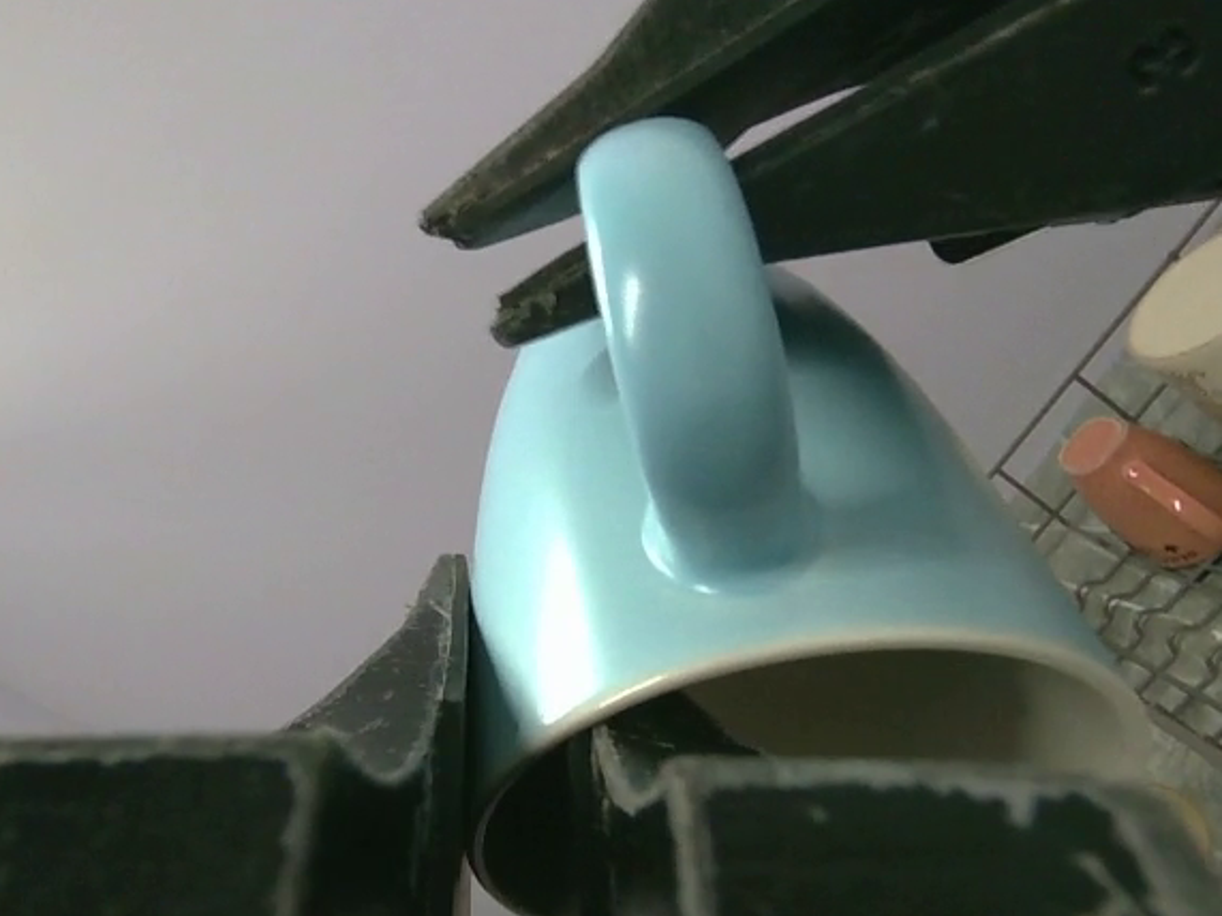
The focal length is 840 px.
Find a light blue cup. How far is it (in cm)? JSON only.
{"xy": [735, 514], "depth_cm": 7.6}
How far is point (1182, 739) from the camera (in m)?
0.452
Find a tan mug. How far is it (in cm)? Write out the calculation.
Pixel: (1152, 491)
Edges: (1121, 535), (1176, 441)
Size in the image = sqrt((1176 - 1121)**2 + (535 - 441)**2) = 109 px
Real size ~ 6.3 cm
Distance from the camera = focal length * real size / size in the image = 840 * 6.3 / 109 = 48.6 cm
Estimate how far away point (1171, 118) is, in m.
0.075
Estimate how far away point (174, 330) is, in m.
0.631
